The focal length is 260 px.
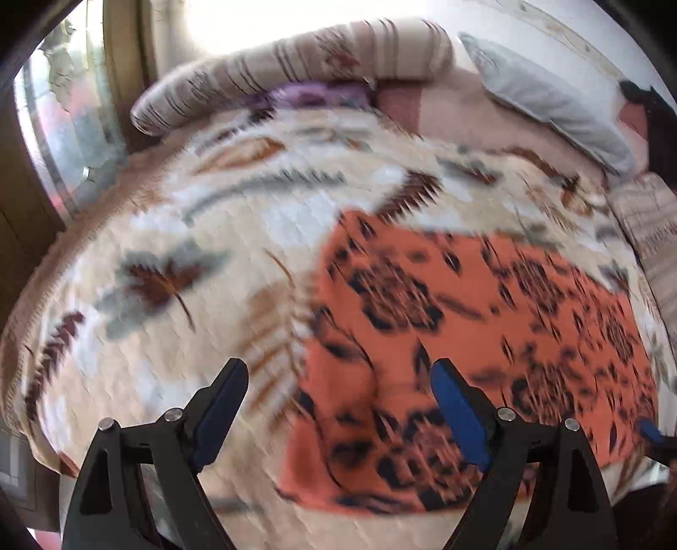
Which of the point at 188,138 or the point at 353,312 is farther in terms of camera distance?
the point at 188,138

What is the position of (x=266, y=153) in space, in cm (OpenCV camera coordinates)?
(-11.7, -22.5, 37.1)

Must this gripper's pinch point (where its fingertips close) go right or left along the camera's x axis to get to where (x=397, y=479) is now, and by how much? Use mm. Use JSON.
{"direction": "right", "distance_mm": 35}

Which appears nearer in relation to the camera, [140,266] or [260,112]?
[140,266]

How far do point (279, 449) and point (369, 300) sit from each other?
123mm

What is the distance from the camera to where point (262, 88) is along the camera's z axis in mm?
407

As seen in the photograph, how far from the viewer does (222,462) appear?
131 millimetres

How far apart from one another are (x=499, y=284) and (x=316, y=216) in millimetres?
209

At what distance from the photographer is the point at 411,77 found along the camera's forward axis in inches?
15.09

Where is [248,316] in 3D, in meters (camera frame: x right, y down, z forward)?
(-0.073, 0.021, 0.201)

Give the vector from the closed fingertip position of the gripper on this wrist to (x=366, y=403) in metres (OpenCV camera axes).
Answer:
(0.018, 0.033, 0.014)

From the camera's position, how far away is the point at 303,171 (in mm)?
343

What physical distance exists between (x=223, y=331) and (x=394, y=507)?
0.570 ft

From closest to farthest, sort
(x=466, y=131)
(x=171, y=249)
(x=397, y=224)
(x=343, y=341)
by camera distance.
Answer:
(x=343, y=341) → (x=171, y=249) → (x=397, y=224) → (x=466, y=131)

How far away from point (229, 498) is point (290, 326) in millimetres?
139

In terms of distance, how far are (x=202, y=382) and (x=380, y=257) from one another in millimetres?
178

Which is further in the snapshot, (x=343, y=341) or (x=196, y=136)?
(x=196, y=136)

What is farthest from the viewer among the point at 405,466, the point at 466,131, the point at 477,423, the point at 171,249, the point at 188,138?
the point at 466,131

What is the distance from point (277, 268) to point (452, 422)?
0.641ft

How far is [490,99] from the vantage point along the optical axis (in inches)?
16.18

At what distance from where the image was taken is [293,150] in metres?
0.383

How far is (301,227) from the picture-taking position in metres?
0.273

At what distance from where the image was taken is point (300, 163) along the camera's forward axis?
35.6 centimetres

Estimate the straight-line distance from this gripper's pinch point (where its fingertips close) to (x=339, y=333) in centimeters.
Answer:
3.8

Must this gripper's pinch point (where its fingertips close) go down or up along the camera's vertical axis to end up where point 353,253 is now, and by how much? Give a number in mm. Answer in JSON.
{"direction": "up", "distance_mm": 67}

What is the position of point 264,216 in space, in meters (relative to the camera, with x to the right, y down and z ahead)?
(-0.084, -0.085, 0.281)

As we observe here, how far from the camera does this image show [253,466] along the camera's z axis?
0.435ft
